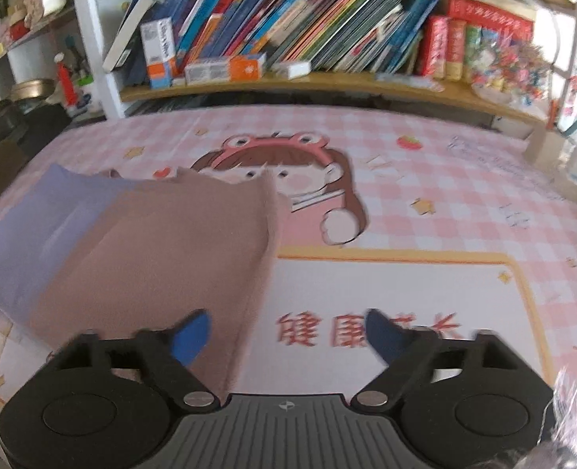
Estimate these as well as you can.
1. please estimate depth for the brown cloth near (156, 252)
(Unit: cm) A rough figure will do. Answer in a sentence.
Along the camera's viewing axis, the brown cloth near (156, 252) is 24cm out.
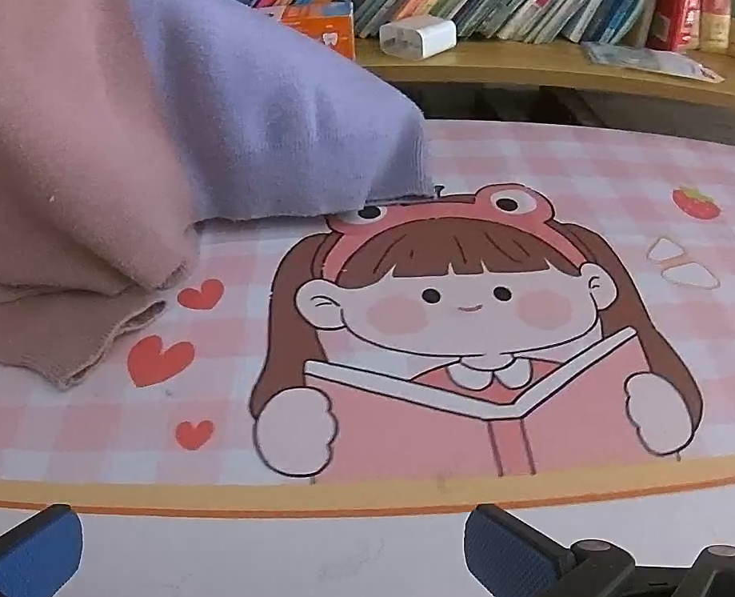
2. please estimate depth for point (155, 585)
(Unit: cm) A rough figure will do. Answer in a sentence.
Along the camera's viewing axis, point (155, 585) is 18cm out.
